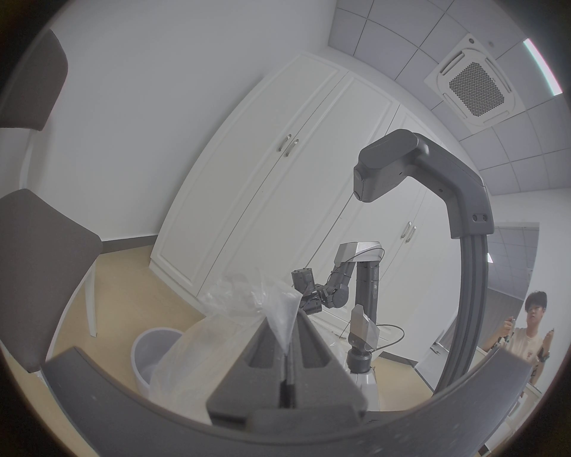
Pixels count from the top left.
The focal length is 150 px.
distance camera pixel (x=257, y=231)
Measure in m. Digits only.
0.739
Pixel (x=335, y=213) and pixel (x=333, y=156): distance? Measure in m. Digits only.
0.287
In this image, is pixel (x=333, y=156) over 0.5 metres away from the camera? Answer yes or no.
Yes
